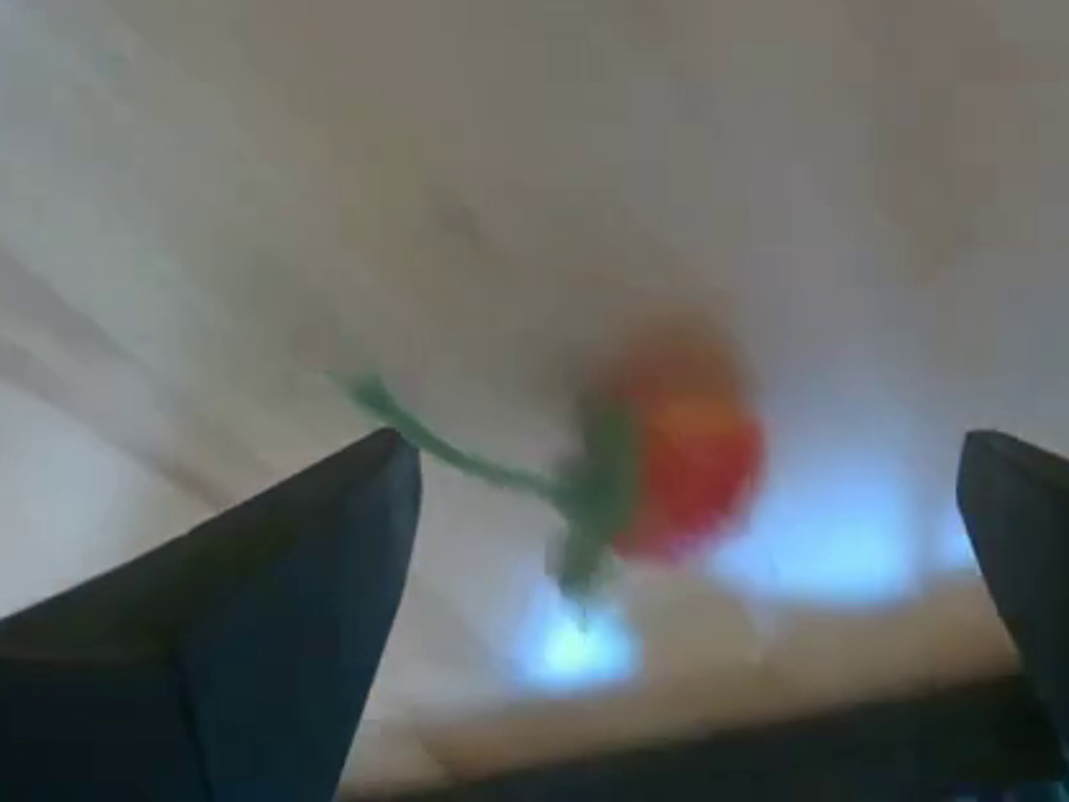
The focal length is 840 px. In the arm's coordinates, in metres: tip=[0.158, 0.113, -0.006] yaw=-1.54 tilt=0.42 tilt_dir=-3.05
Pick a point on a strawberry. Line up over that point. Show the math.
Strawberry: at (679, 469)
Going straight down, the gripper lands at: (704, 462)
Gap right in the image ≈ -0.003 m
Gap up in the image ≈ -0.002 m
Image right, in the arm's axes = (cos(yaw), sin(yaw)) = (cos(-1.54), sin(-1.54)) = (0.031, -1.000)
Image up, in the arm's axes = (-sin(yaw), cos(yaw)) = (1.000, 0.031)
Move = gap right × image right + gap up × image up = -0.003 × (0.031, -1.000) + (-0.002) × (1.000, 0.031) = (-0.002, 0.003) m
New position = tip + move = (0.158, 0.113) + (-0.002, 0.003) = (0.156, 0.116) m
Distance to move = √((-0.002)² + 0.003²) = 0.004 m
Lined up before moving (within 0.02 m)? 0.004 < 0.02, so yes
